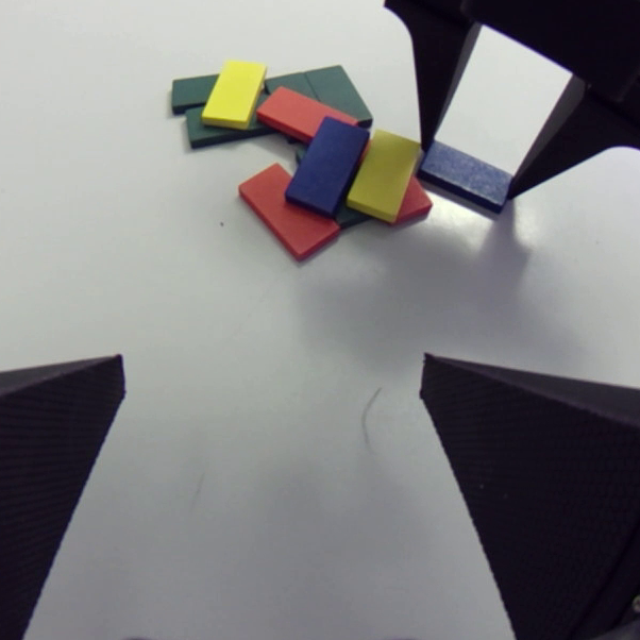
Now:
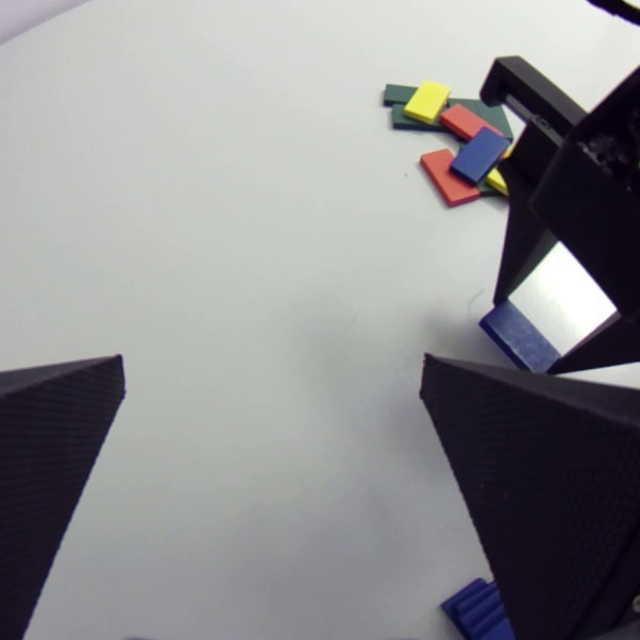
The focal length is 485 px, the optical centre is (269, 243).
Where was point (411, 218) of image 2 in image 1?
[243, 295]
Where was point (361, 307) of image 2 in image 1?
[200, 465]
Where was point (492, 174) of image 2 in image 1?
[355, 191]
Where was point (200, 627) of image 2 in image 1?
out of view
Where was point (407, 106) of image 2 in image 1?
[207, 110]
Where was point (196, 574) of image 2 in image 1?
out of view
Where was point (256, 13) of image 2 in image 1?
[9, 19]
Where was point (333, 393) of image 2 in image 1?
[197, 596]
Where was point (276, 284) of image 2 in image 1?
hidden
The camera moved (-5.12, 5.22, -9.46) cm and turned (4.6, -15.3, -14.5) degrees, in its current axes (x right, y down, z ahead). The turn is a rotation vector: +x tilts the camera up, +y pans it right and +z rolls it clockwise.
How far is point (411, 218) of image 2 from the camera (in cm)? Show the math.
In image 1: (243, 295)
Lens distortion: small
With the camera's turn undone = (243, 295) rotated by (-4.6, 15.3, 14.5) degrees = (355, 344)
Parallax in y = 344 − 218 = 126 px
Pixels from centre = 344 − 243 = 101 px
Depth = (focal length × move down − pixels from centre × move ahead) / parallax = (485 × 5.22 − 101 × (-9.46)) / 126 = (2531.7 − (-955.46)) / 126 = 3487.16 / 126 = 27.7 cm
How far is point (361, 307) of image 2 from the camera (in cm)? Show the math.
In image 1: (200, 465)
Lens distortion: too large to triangulate
Estimated depth ≈ 24.5 cm
